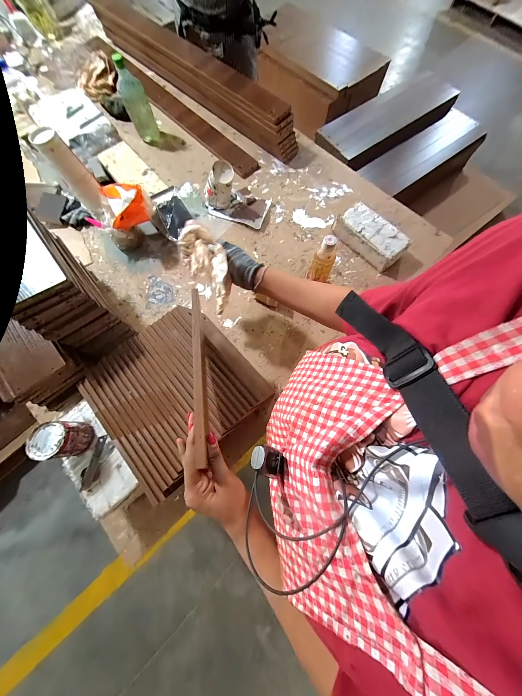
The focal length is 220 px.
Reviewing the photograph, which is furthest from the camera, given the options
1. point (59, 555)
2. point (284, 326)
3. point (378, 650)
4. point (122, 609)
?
point (59, 555)

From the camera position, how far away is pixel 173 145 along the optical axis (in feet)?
2.85

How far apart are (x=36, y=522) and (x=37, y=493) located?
0.505 ft

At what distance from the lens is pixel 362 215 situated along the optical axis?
0.68 metres

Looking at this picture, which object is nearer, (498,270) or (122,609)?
(498,270)

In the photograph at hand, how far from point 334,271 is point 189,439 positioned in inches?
24.63

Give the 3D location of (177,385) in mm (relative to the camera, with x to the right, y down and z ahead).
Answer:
(-177, 79, 475)

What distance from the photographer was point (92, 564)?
4.131 feet

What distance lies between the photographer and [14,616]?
106.4 centimetres

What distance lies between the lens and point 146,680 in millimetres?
1024

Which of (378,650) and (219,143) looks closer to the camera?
(378,650)

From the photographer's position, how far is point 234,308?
66.1cm

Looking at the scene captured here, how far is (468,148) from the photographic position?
1.81 m

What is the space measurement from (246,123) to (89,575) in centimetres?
226.4

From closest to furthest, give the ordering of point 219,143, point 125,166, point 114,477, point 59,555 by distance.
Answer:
1. point 114,477
2. point 125,166
3. point 219,143
4. point 59,555

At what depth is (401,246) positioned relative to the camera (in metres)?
0.64

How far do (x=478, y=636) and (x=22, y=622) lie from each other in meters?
1.95

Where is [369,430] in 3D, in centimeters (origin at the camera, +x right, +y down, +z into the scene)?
(8.1, 6.2, 16.8)

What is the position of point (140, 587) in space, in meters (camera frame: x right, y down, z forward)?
(-0.634, 1.257, 1.174)

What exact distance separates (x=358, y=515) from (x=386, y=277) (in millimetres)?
701

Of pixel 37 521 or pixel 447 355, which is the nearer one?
pixel 447 355

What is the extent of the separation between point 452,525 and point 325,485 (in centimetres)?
7.2

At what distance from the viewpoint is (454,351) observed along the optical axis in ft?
0.51
